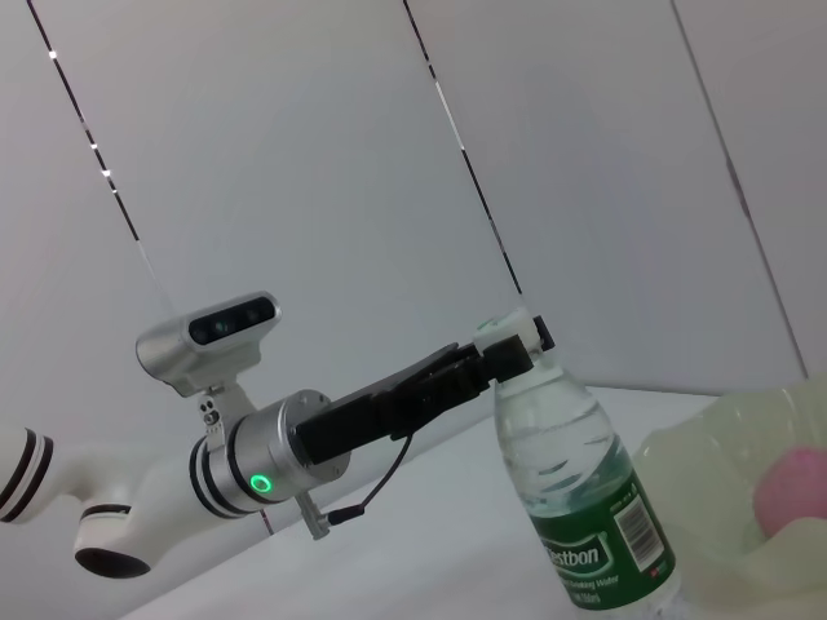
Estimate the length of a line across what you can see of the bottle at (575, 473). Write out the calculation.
Physical span ≈ 5.8 cm
Edge pixels: (521, 498), (626, 451)
Span in the image = √((626 − 521)² + (498 − 451)²) = 115 px
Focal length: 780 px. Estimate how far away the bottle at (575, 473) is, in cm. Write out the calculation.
Depth = focal length × physical span / span in the image = 780 × 5.8 / 115 = 39.3 cm
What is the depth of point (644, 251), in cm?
77.0
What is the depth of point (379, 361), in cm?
95.2
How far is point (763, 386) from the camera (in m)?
0.703
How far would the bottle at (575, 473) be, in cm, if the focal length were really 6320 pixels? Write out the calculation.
Depth = focal length × physical span / span in the image = 6320 × 5.8 / 115 = 318.7 cm
